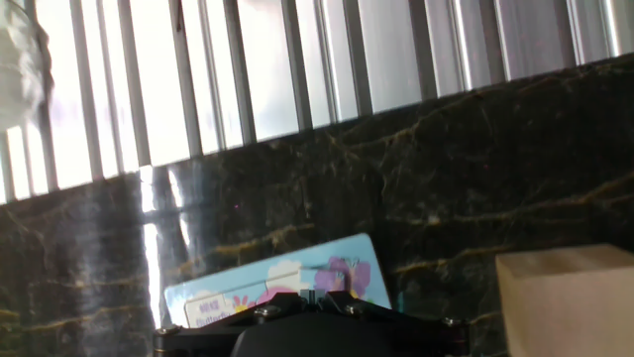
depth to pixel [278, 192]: 11.5 in
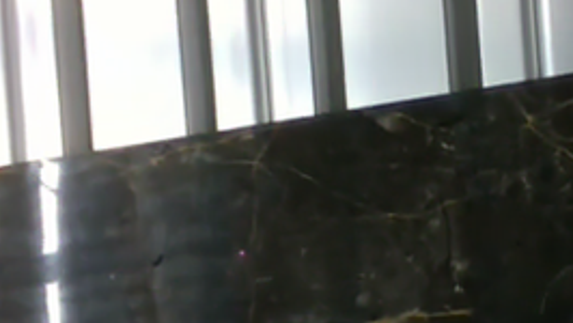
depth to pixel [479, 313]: 10.3 in
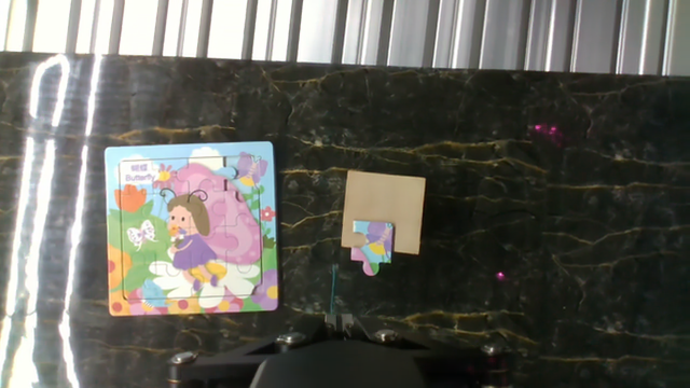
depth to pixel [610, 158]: 16.2 in
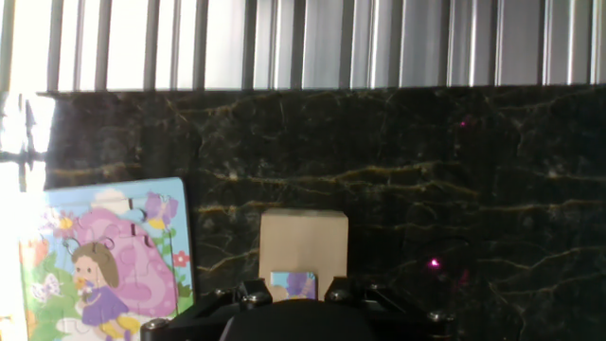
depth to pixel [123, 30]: 13.7 in
